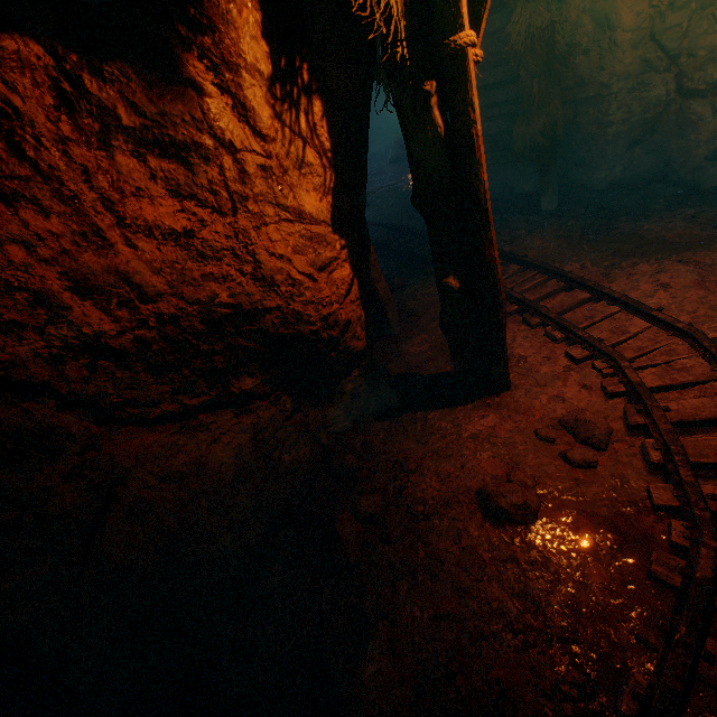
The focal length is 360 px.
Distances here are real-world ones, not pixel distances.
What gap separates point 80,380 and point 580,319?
15.5ft

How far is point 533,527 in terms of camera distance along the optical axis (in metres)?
2.70

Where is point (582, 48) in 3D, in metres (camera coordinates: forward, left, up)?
(5.41, -3.37, 4.67)

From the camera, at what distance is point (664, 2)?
4.60 metres

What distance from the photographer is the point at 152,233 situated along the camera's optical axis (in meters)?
2.01

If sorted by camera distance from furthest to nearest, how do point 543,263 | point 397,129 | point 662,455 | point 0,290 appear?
point 397,129
point 543,263
point 662,455
point 0,290

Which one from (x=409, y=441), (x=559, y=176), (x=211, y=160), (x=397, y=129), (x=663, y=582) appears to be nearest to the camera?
(x=211, y=160)

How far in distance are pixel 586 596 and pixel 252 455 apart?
2685 millimetres

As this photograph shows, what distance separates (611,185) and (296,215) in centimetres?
681

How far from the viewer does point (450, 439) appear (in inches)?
142

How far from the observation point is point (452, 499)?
9.91 feet

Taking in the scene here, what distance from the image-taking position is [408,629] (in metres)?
2.51

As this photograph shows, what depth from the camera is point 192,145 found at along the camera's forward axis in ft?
6.46

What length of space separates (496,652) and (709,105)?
7234 millimetres

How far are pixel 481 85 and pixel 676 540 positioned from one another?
7.49 m

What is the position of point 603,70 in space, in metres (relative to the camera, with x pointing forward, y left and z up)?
(5.42, -3.70, 4.36)

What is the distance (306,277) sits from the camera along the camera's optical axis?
2.63 m

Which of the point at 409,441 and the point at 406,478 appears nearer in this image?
the point at 406,478

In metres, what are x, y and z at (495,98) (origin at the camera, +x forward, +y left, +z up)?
(6.52, -2.50, 4.74)

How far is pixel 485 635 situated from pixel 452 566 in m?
0.44

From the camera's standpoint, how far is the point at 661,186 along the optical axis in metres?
5.94

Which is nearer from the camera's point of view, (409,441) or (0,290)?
(0,290)

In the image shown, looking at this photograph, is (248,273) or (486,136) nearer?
(248,273)
